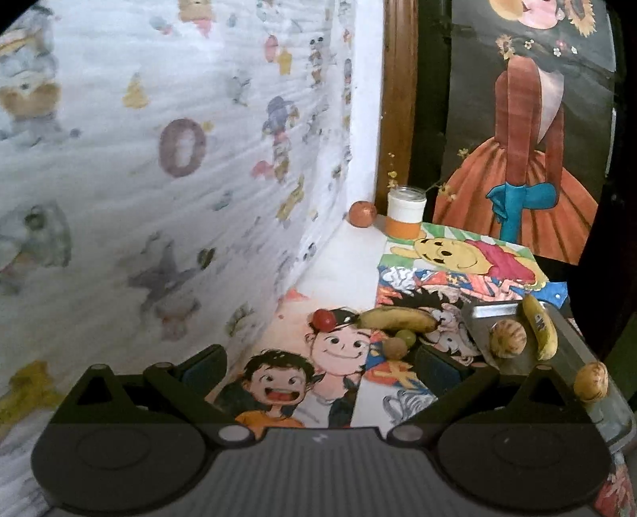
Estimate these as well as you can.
Query: Give the pixel coordinates of an orange-red fruit. (Use "N/A" if it's out of view.)
Result: column 363, row 213
Query: Going by depth from the camera, is the spot at pixel column 540, row 228 the nearer one relative to the spot at pixel column 103, row 95? Return a boolean.
Result: false
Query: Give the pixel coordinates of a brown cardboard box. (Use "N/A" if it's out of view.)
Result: N/A
Query: Tell me how far into the scene the white-and-orange jar sits, measured from the camera. Roughly is fine. Spell it out. (Use "N/A" if it's out of view.)
Result: twenty-four inches
Query: What's the depth of the orange dress in this frame? Roughly is fine. Spell it out. (Use "N/A" if it's out of view.)
Result: twenty-nine inches
Query: Can you tell if the spot at pixel column 329, row 252 is closer to the camera than the patterned white cloth at column 178, row 159? Return a boolean. (Use "N/A" if it's out of view.)
Result: false
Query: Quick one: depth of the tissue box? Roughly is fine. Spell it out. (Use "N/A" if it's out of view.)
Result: N/A
